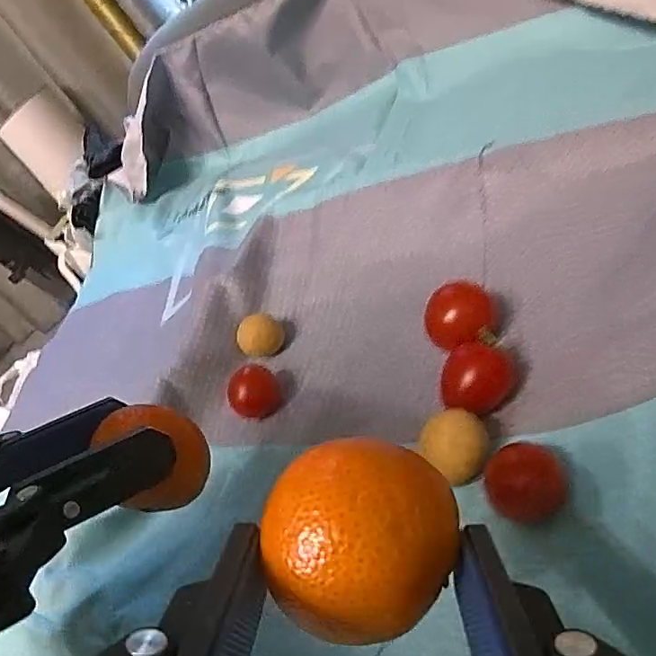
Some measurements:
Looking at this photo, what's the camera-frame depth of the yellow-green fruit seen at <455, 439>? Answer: 19.1 centimetres
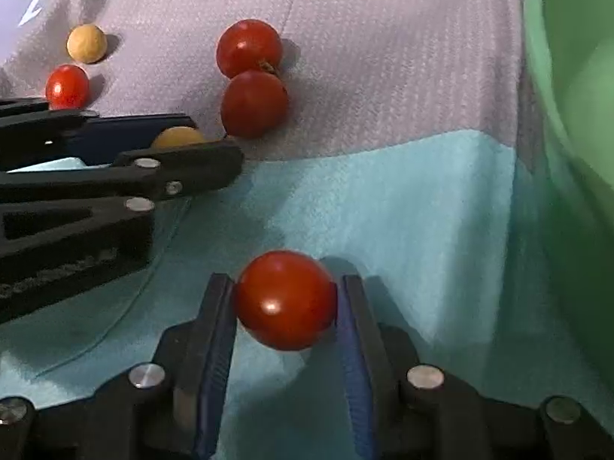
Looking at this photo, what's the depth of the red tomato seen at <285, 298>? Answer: 11.2 centimetres
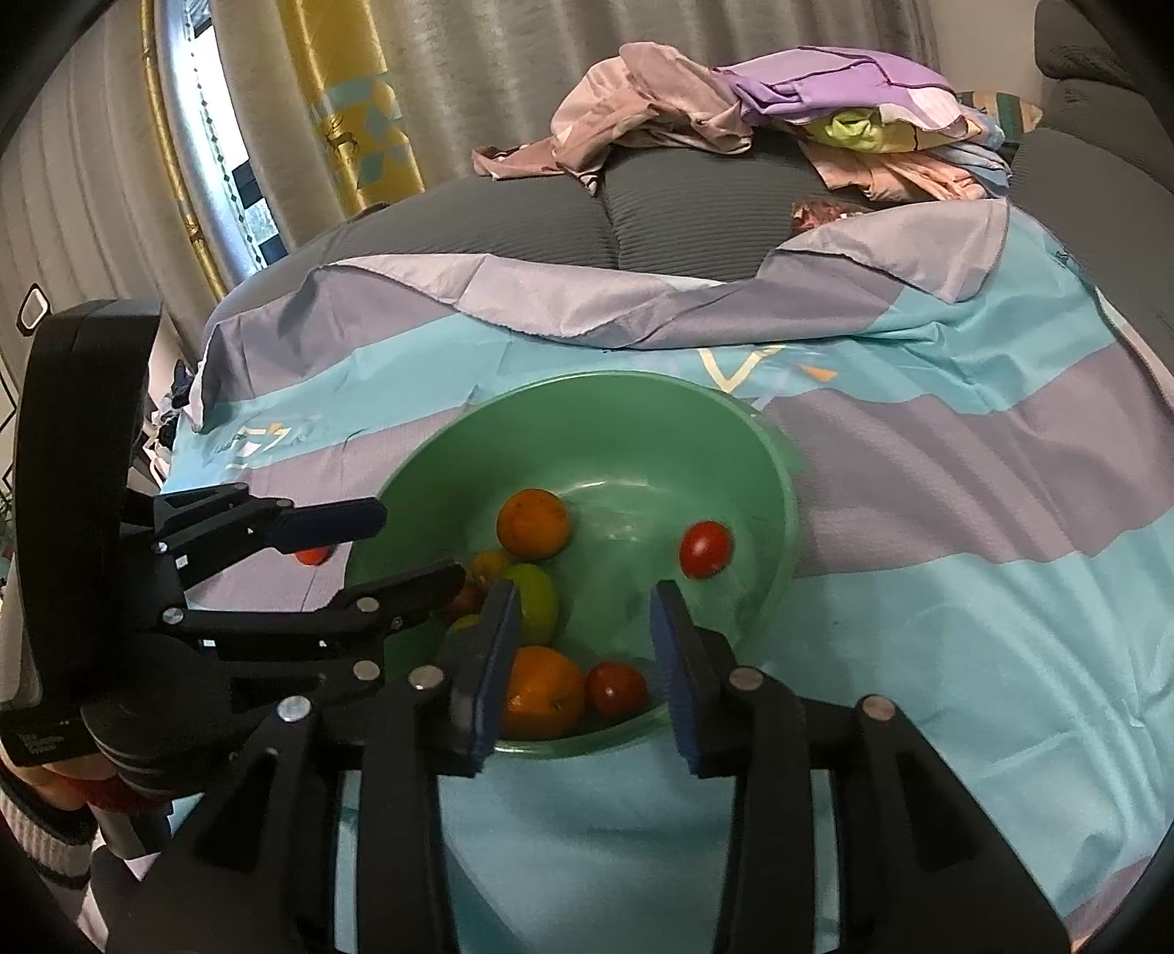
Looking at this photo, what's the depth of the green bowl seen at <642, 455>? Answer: 26.4 centimetres
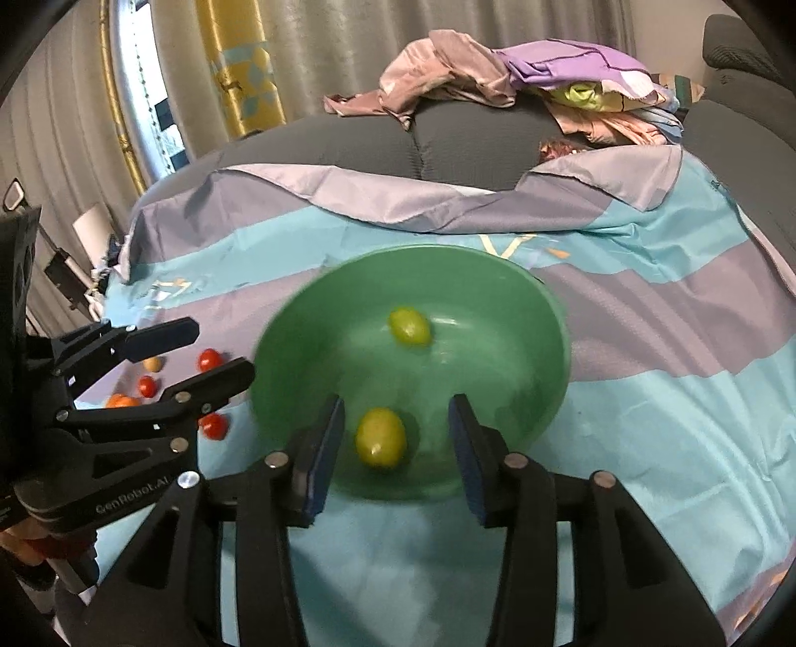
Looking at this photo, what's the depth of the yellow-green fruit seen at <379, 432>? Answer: 18.8 centimetres
